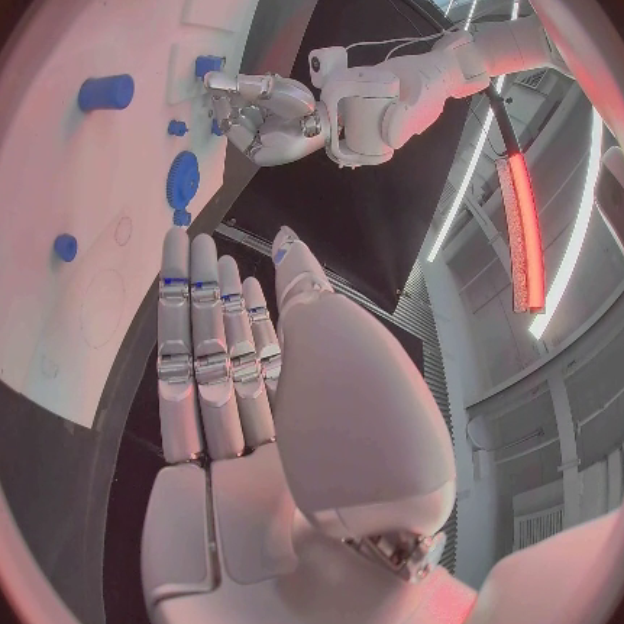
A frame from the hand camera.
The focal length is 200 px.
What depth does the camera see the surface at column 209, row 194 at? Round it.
approx. 32 centimetres
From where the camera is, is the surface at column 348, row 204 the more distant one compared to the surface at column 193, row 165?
yes
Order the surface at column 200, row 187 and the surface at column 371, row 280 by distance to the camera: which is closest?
the surface at column 200, row 187
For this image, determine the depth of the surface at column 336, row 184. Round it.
approx. 106 centimetres
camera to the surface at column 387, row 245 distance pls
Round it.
approx. 122 centimetres
